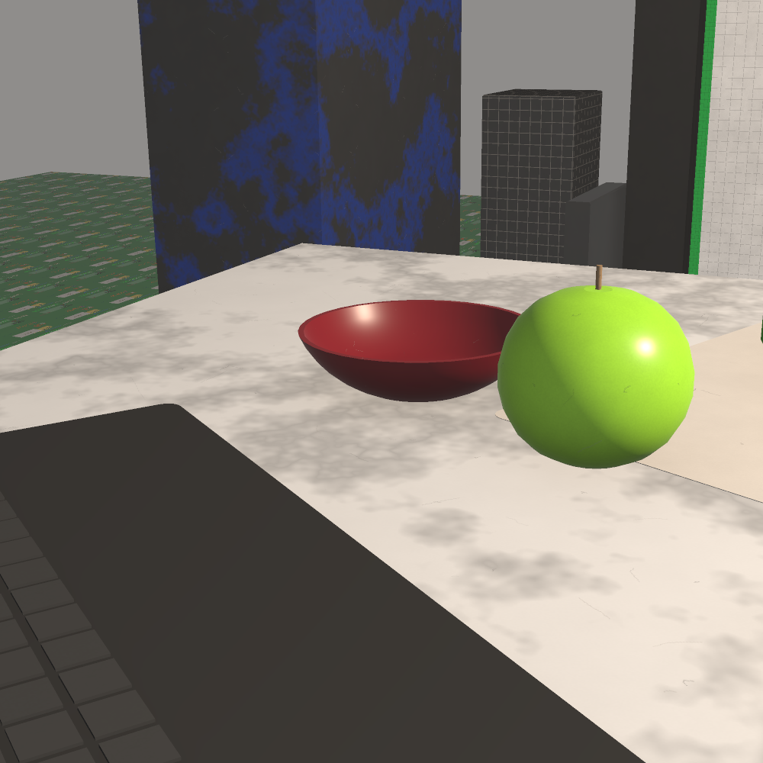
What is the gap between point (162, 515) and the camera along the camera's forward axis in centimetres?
42.8

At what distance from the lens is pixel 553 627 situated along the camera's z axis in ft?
1.215

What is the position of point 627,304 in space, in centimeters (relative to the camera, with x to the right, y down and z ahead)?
(10.0, -3.2, 47.1)

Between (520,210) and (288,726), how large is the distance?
10.985 feet

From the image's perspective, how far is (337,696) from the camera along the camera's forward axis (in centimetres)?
31.3

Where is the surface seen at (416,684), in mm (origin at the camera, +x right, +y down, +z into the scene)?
(10, 83, 318)

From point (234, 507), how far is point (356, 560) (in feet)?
0.215

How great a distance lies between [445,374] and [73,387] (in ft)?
0.677

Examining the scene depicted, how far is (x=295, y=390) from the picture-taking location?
0.608 meters

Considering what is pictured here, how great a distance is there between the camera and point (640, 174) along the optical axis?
2888 millimetres

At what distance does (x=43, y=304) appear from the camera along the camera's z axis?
3.453 metres

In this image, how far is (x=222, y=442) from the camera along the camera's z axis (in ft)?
1.645

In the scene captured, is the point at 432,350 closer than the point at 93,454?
No

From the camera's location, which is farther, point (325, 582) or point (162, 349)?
point (162, 349)

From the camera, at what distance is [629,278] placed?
0.853 meters

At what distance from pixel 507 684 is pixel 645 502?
166 millimetres

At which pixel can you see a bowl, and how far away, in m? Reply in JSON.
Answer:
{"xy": [410, 342], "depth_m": 0.653}

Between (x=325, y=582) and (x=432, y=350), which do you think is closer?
(x=325, y=582)
